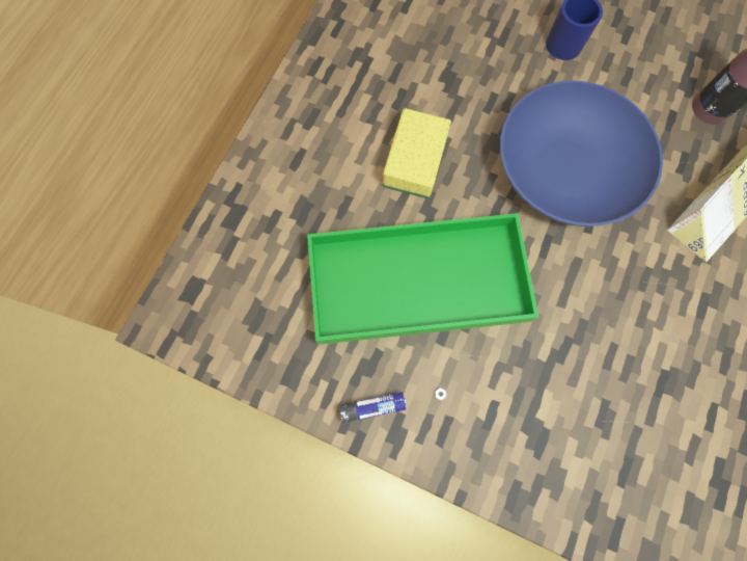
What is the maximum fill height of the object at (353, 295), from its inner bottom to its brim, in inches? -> 0.9
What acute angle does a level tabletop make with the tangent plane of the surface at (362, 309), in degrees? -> 0
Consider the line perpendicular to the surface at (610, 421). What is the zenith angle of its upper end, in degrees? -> 0
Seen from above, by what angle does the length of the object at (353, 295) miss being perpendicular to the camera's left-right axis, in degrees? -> 82
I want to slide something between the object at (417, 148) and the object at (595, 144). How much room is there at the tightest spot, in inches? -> 2.3
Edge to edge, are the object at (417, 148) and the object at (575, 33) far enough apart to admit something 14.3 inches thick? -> no
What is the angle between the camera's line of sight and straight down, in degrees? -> 15
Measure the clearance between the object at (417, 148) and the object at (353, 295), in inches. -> 1.5
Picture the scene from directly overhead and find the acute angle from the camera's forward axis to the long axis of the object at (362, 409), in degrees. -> 77
